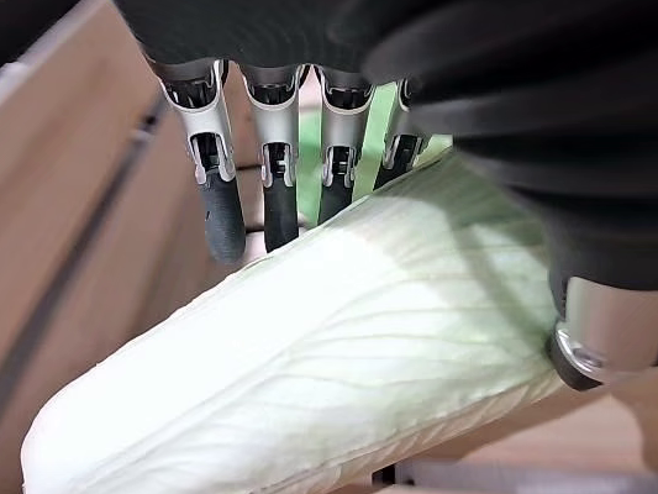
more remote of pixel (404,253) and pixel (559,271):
pixel (404,253)
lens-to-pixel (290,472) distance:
14 cm
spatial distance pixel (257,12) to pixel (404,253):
7 cm
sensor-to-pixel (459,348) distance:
10 cm
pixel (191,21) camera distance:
7 cm
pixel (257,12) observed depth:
7 cm
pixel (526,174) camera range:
7 cm
